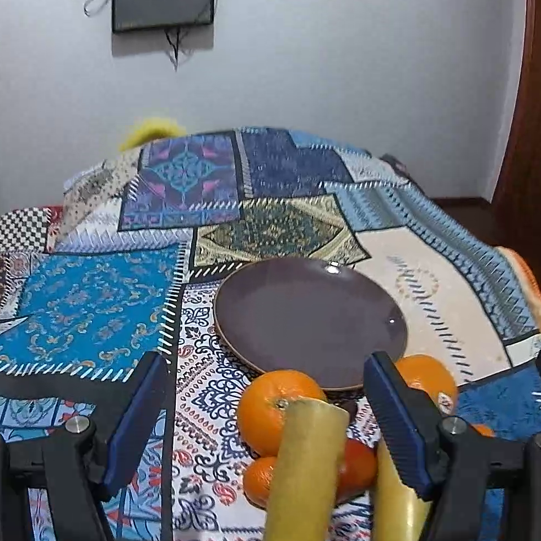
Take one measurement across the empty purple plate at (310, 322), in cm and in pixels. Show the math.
Real size ≈ 19.3 cm
Opposite edges: (217, 293), (404, 351)
Size in the image = √((404 - 217)² + (351 - 293)²) = 196 px
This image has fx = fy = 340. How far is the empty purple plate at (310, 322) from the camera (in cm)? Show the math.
Distance = focal length × real size / size in the image = 340 × 19.3 / 196 = 33.5 cm
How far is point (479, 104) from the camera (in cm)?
160.9
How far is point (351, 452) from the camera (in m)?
0.187
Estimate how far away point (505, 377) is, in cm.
27.2
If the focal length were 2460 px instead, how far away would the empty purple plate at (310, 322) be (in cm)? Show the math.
Distance = focal length × real size / size in the image = 2460 × 19.3 / 196 = 242.2 cm
